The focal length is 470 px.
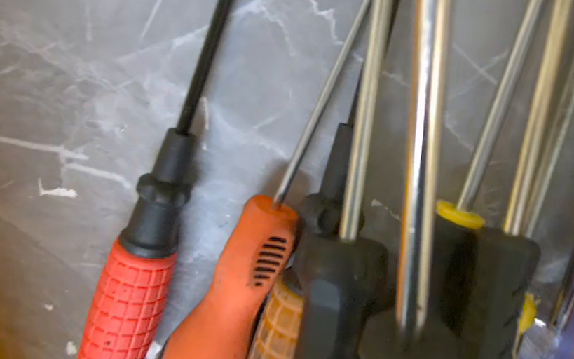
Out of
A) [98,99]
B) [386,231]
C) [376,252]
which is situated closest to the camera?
[376,252]

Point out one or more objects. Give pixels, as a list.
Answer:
- black-handled screwdriver [421, 90]

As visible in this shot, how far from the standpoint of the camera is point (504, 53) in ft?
0.382

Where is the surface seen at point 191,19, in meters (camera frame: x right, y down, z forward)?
(-0.026, -0.044, 0.143)

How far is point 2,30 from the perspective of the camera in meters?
0.163

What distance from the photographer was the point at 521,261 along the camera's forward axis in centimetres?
10.4

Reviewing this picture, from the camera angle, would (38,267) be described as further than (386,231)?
Yes

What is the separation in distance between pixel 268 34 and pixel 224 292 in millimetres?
68

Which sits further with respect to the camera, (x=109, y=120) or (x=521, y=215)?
(x=109, y=120)

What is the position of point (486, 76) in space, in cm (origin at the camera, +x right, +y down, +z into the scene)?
(5.5, -2.6, 11.9)

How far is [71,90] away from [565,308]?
15.6cm

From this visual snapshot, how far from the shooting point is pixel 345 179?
12.4 cm

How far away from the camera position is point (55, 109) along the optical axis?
163 mm

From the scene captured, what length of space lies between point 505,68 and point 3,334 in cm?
18.3

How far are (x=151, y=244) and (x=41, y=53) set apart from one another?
0.215 feet

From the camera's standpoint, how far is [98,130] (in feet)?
0.523

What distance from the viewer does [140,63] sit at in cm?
15.1

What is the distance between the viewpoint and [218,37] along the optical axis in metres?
0.138
